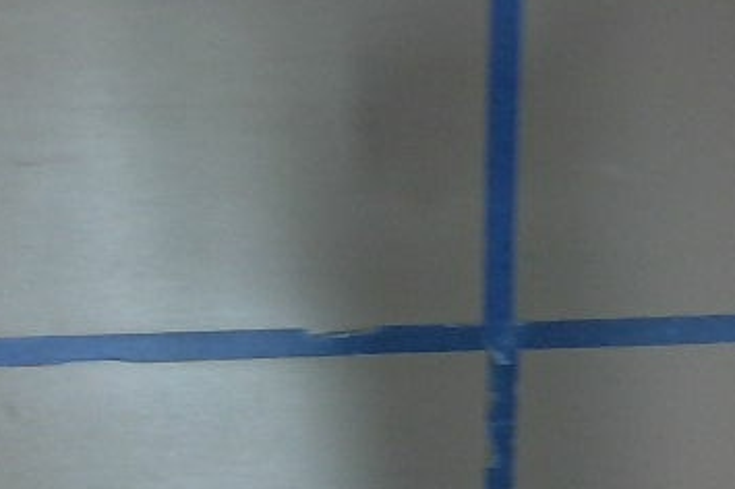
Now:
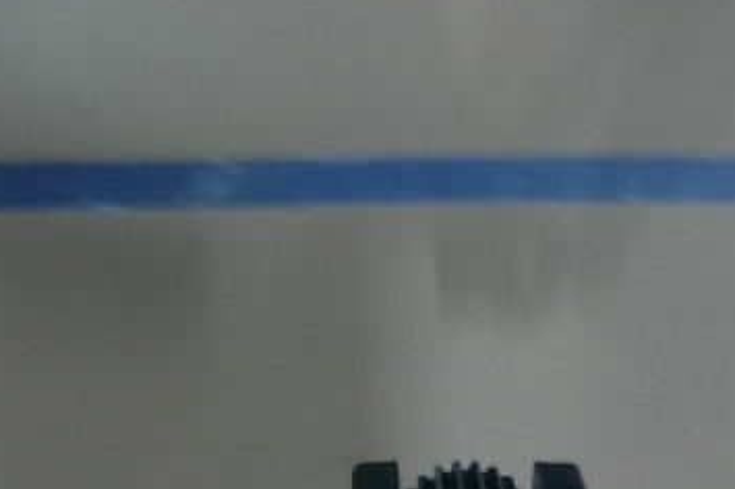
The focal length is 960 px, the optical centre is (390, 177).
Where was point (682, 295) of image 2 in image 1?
out of view
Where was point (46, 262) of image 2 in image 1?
[709, 374]
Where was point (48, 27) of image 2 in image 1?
[730, 234]
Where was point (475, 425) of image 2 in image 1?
out of view
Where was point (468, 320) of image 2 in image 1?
out of view
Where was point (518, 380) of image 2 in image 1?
out of view
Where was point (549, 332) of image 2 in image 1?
out of view
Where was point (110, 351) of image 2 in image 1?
out of view
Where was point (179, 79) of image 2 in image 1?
out of view
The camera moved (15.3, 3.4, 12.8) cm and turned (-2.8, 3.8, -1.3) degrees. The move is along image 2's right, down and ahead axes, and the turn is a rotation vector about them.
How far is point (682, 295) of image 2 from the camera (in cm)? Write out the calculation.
In image 1: out of view, so can't triangulate
Depth ≈ 20.9 cm
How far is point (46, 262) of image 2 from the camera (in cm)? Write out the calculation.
In image 1: (709, 374)
Lens distortion: small
Without the rotation = (709, 374) rotated by (2.8, -3.8, 1.3) degrees = (633, 329)
Disparity in x = 633 - 46 = 587 px
Pixels from centre = 633 - 390 = 243 px
Depth = (focal length · move right - pixels from centre · move ahead) / disparity = (960 · 15.3 - 243 · 12.8) / 587 = (14688 - 3110.4) / 587 = 11577.6 / 587 = 19.7 cm
